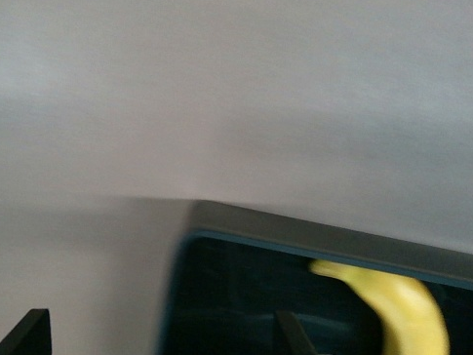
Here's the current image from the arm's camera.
[request] How far does the hand need to go straight ahead to be even with the banana (meters)?
[reply] 0.109m
[request] What translation, sideways and vertical only, points the jaws at the banana (meters)?
[reply] right by 0.181m, down by 0.070m
